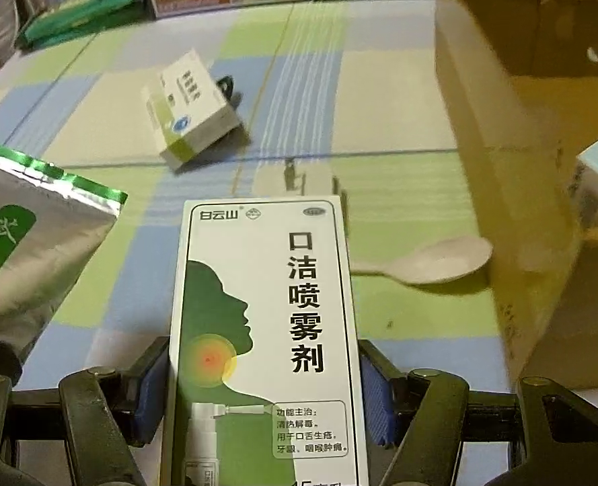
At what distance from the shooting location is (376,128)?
0.425 meters

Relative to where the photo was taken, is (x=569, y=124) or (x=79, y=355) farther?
(x=569, y=124)

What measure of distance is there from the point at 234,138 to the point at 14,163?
0.248 m

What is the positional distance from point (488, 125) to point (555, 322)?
13.1cm

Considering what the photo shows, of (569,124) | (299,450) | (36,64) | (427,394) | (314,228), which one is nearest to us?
(427,394)

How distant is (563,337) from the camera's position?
20.4 centimetres

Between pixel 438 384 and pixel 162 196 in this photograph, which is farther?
pixel 162 196

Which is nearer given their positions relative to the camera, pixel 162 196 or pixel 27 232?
pixel 27 232

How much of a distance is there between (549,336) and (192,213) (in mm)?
163

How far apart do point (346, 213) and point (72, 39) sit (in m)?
0.540

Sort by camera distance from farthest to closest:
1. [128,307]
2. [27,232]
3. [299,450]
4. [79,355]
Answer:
[128,307]
[79,355]
[27,232]
[299,450]

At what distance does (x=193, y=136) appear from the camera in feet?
1.315

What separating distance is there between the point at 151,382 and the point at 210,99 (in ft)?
1.090

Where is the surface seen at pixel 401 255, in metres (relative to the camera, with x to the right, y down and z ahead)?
(0.068, 0.008, 0.333)

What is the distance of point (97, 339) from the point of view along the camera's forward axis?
12.21 inches

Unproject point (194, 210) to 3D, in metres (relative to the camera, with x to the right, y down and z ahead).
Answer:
(-0.033, -0.010, 0.158)

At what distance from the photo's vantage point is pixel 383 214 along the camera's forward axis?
35.8cm

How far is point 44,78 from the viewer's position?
1.901 feet

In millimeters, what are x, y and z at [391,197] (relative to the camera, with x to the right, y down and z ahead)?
(69, -33, 368)

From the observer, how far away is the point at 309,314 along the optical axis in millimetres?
138

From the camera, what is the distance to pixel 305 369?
129 millimetres

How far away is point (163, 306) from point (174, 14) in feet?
1.594

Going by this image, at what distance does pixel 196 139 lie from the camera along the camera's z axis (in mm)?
403
